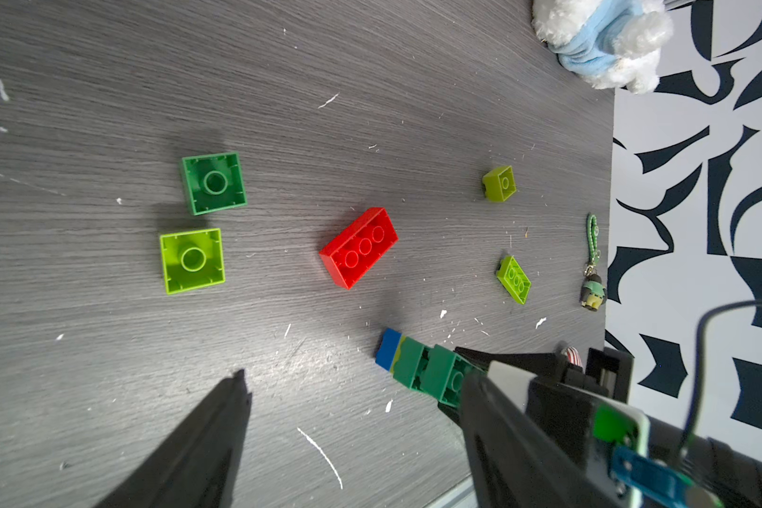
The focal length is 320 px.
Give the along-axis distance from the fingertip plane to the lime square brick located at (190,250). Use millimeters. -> Measured along the approach axis, the fingertips are short of the lime square brick located at (190,250) by 94 mm.
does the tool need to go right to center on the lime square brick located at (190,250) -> no
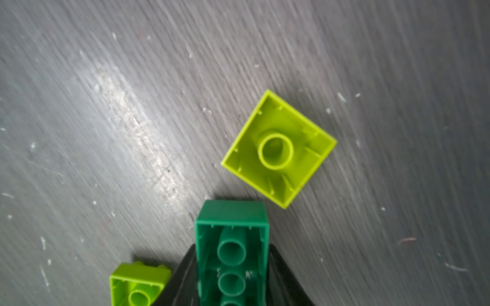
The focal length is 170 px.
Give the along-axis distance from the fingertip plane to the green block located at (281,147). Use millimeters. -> Measured along the approach axis, the fingertips are short of the green block located at (281,147) by 10 mm.
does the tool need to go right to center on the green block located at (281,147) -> yes
